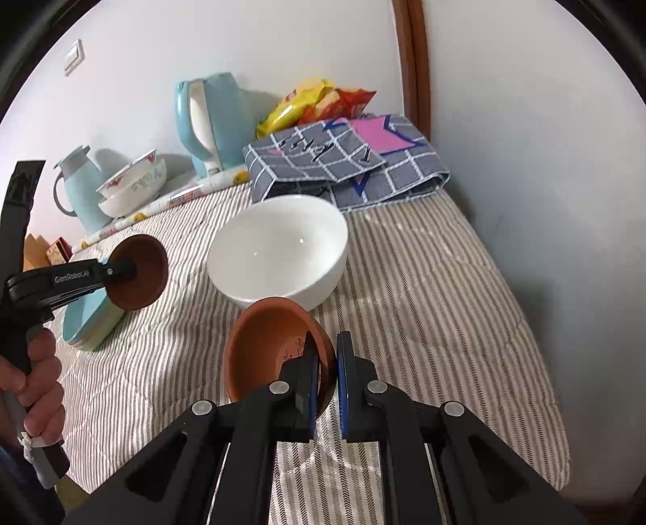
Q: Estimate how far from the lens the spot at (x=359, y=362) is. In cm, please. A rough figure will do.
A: 9
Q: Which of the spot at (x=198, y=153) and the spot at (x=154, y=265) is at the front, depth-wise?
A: spot at (x=154, y=265)
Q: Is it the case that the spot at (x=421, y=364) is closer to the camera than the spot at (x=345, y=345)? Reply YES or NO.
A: NO
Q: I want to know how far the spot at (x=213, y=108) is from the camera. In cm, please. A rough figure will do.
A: 33
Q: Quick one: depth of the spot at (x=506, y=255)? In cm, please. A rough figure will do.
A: 35
